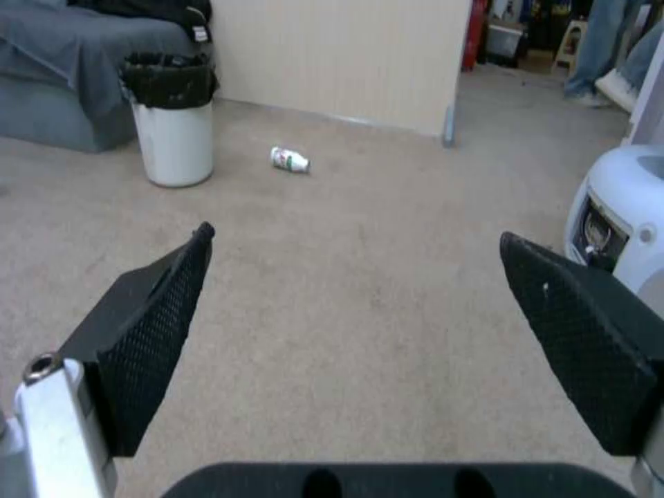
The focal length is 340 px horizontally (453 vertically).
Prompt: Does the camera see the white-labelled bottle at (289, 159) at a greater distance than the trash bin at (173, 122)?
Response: yep

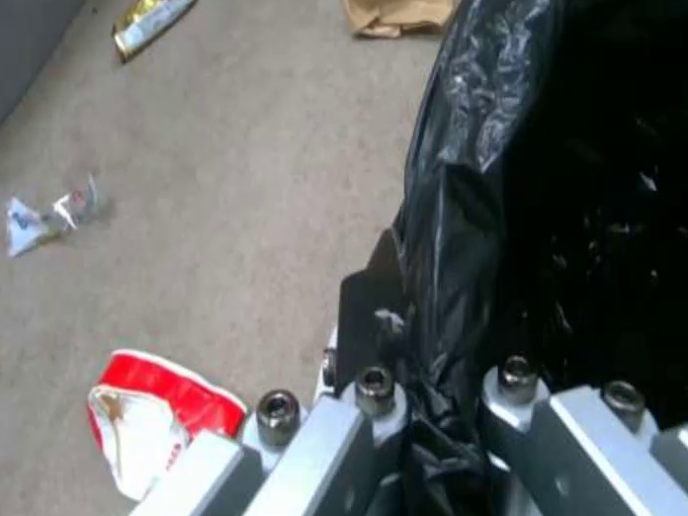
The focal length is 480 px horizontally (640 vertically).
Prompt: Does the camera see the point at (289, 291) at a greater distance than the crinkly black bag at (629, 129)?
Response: yep

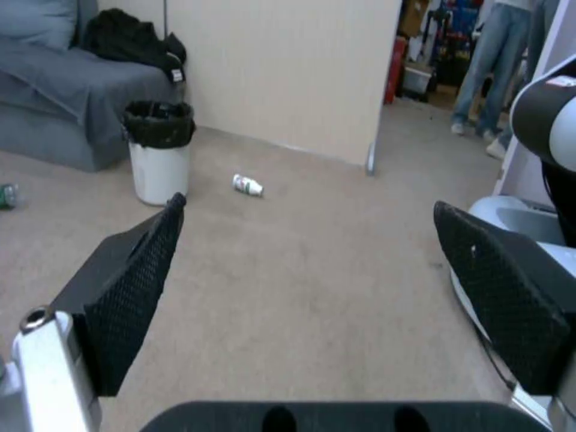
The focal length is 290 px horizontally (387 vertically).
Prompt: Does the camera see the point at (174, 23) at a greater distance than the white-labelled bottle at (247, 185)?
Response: yep

